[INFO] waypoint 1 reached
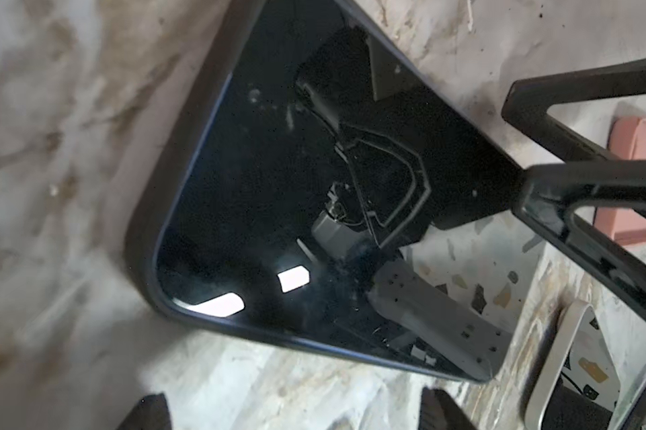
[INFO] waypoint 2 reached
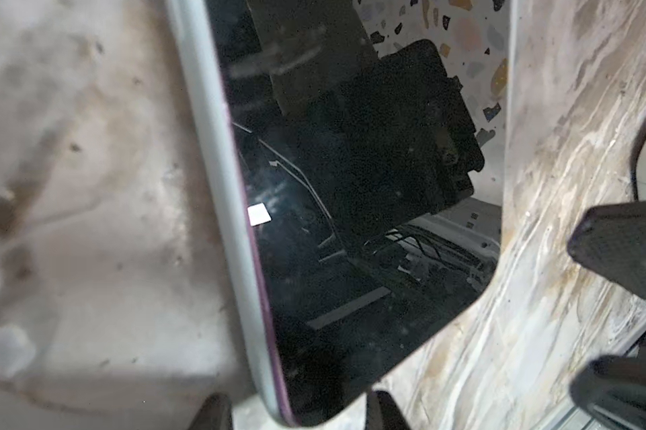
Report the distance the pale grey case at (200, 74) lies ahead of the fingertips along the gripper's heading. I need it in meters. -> Approximately 0.006 meters.
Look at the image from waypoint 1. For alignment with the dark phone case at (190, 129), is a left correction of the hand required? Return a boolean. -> True
